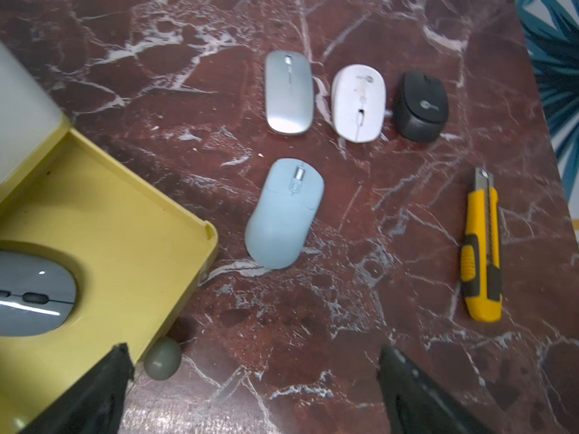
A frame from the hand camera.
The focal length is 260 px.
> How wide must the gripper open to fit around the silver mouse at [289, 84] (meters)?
0.056 m.
